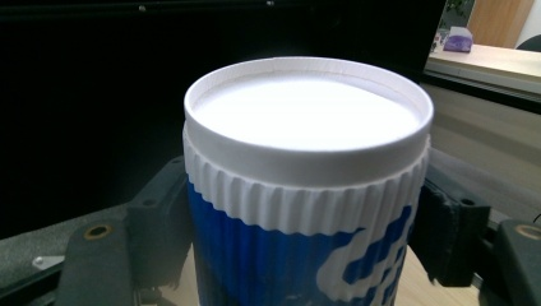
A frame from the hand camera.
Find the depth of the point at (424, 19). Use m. Depth: 1.16 meters.
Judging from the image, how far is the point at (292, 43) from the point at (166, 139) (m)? They're about 0.78 meters apart.
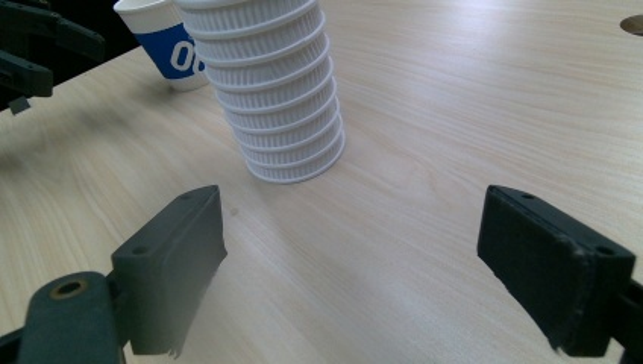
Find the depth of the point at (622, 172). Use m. Depth: 0.19 meters.
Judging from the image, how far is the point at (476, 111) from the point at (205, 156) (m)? They're about 0.22 meters apart.
